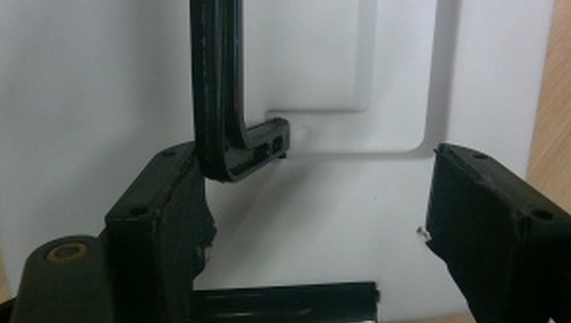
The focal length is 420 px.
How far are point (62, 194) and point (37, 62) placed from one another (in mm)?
40

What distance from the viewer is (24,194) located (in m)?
0.128

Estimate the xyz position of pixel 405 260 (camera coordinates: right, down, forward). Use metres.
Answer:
(0.042, 0.034, 0.147)

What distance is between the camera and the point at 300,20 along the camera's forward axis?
0.125 metres

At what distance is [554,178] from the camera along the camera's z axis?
0.572 feet

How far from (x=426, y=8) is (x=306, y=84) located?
0.144 feet

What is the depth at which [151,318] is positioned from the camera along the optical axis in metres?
0.073

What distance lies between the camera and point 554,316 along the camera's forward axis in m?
0.075

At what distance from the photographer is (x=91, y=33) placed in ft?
0.398

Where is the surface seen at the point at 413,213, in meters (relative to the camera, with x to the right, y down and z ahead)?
(0.043, 0.018, 0.144)

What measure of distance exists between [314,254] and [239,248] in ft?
0.083

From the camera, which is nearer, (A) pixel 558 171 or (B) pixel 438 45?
(B) pixel 438 45

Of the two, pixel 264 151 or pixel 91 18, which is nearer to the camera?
pixel 264 151

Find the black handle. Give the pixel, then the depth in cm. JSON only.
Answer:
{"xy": [217, 53], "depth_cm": 7.5}

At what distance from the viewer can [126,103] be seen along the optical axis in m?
0.127

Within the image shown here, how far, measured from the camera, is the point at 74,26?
0.120 metres

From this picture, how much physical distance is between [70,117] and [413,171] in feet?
0.359
